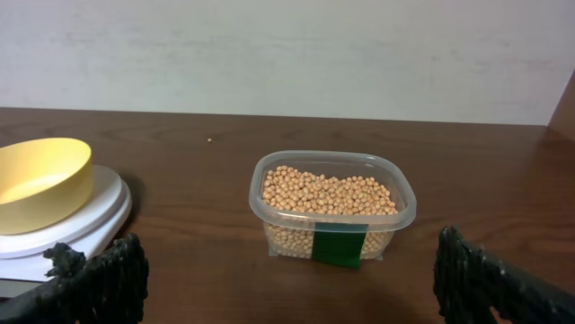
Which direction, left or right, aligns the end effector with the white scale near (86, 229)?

Left.

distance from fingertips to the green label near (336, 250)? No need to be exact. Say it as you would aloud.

Twenty centimetres.

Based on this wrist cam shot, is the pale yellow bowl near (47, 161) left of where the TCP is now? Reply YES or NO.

YES.

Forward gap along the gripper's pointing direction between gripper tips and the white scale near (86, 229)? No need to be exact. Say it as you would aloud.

Sixteen centimetres.

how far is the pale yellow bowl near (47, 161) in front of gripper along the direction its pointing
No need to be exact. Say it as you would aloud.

Twenty-two centimetres.

